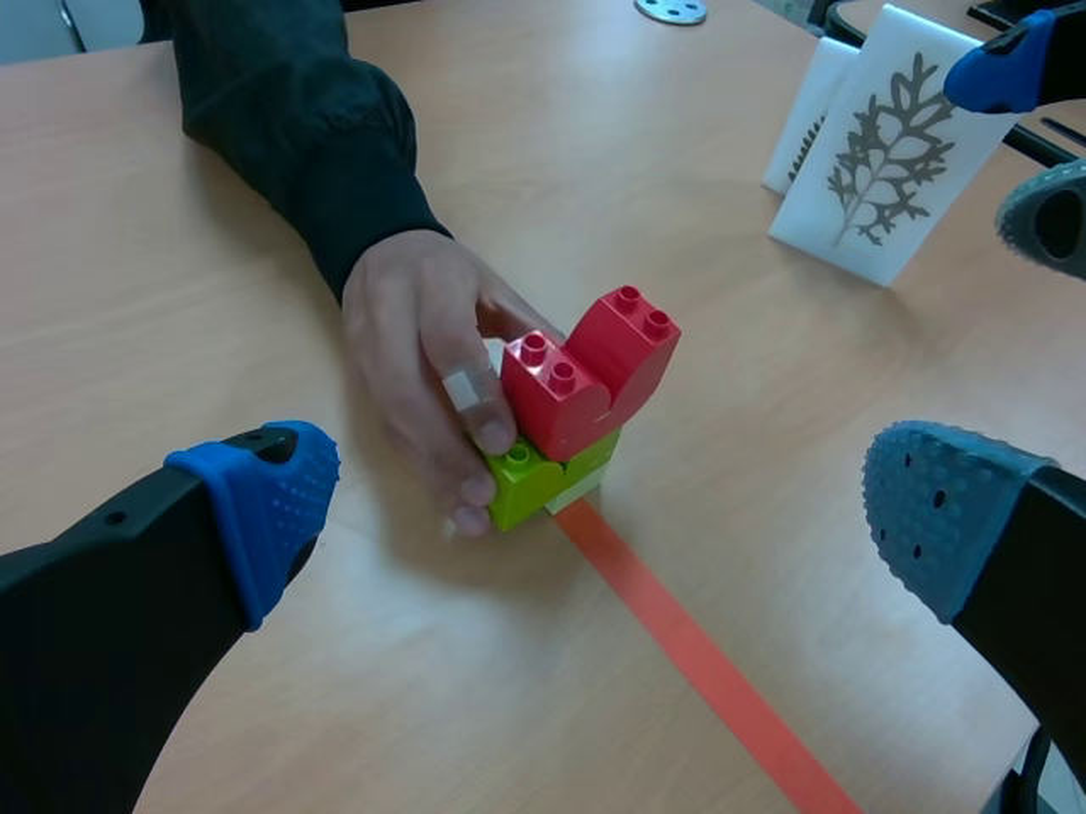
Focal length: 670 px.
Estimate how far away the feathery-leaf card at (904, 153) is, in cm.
38.3
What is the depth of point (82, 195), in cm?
37.9
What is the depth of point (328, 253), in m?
0.330
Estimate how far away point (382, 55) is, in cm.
50.6
